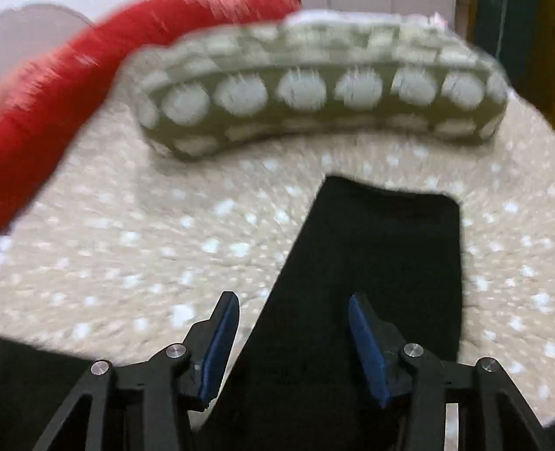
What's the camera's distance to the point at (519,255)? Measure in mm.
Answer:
141 mm
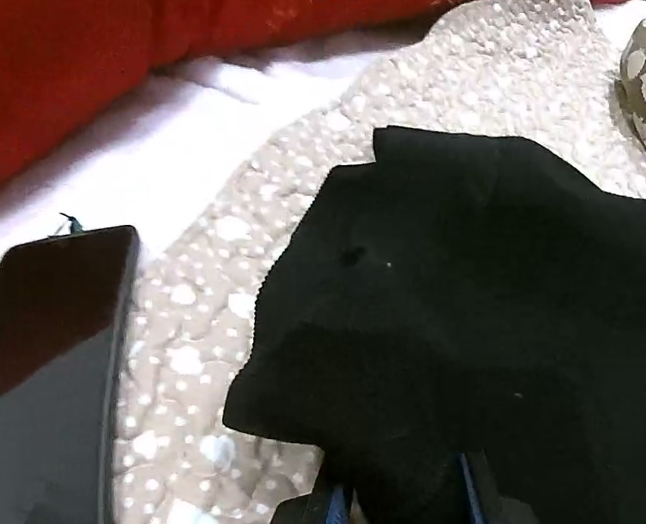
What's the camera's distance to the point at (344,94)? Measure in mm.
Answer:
278 mm
